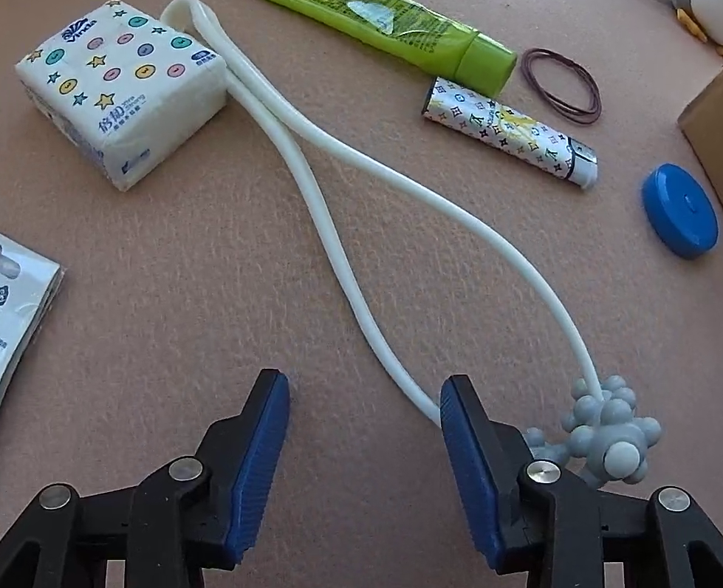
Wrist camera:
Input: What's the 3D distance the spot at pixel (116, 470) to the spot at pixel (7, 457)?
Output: about 39 mm
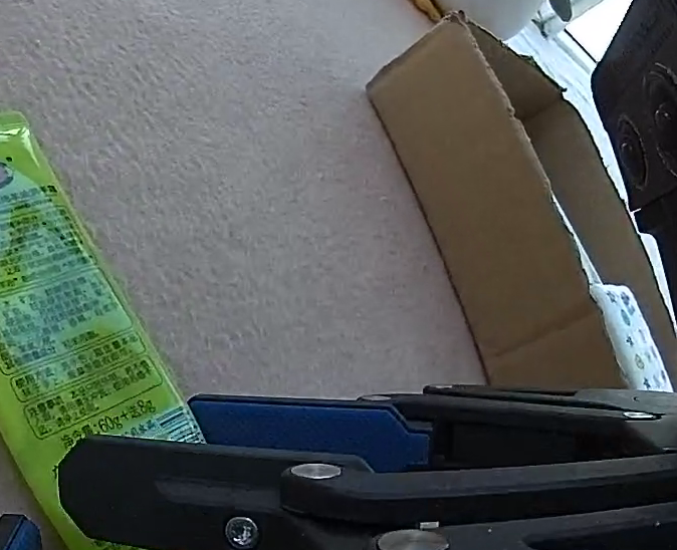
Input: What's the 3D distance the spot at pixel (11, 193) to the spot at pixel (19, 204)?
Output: about 4 mm
